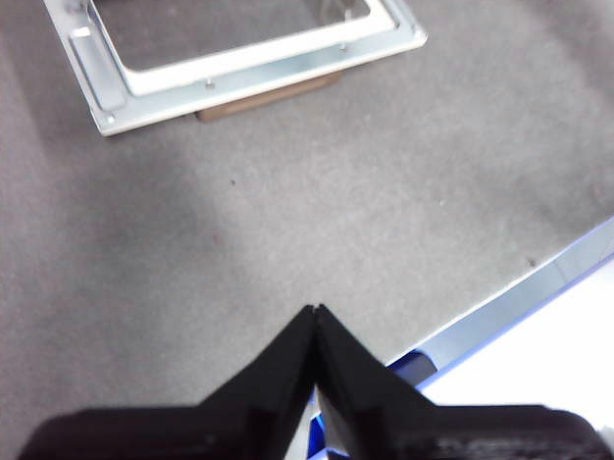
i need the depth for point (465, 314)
368 mm.
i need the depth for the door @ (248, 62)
351 mm.
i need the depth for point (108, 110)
312 mm.
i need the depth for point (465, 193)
408 mm.
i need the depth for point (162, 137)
363 mm.
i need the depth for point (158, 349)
308 mm.
